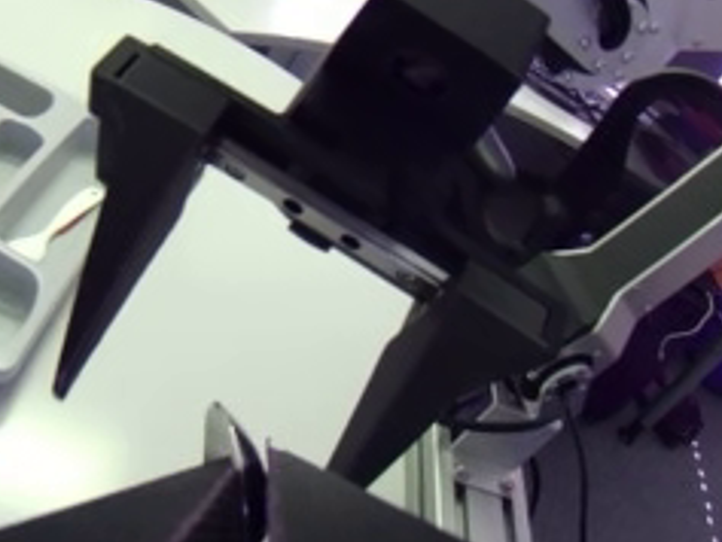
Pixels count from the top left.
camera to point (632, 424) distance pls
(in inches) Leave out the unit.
78.9
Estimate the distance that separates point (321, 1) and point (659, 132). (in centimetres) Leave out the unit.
115.0
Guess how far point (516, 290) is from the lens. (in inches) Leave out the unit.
8.0
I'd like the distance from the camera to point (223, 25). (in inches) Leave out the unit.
36.7
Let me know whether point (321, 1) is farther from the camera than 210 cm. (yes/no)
no
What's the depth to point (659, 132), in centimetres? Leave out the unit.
186.4
